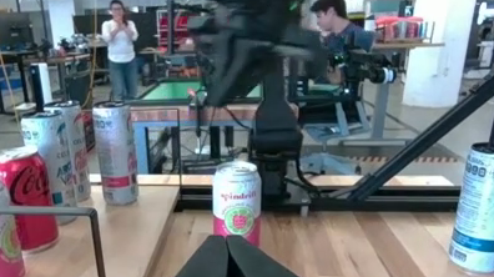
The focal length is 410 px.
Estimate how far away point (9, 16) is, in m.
4.354
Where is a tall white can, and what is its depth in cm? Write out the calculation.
Location: (69, 107)
Edge pixels: (61, 103), (89, 183)
Size in pixels = sqrt((89 - 61)^2 + (183 - 103)^2) = 85 px
Physical size ≈ 13.5 cm
Depth = focal length * physical size / size in pixels = 410 * 13.5 / 85 = 65.1 cm
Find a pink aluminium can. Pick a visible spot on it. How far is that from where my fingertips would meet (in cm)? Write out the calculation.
Where the fingertips would meet: at (227, 255), depth ≈ 11.0 cm
Pink aluminium can: at (235, 181), depth ≈ 52.7 cm
Ahead = object depth - fingertip depth = 52.7 - 11.0 = 41.7 cm
Right of the fingertips ≈ 4.9 cm
Down from the fingertips ≈ -2.3 cm
Straight-line distance = sqrt(ahead^2 + right^2 + down^2) = sqrt(41.7^2 + 4.9^2 + (-2.3)^2) = 42.0 cm
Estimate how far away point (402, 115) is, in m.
3.906
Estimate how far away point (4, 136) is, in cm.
433.9
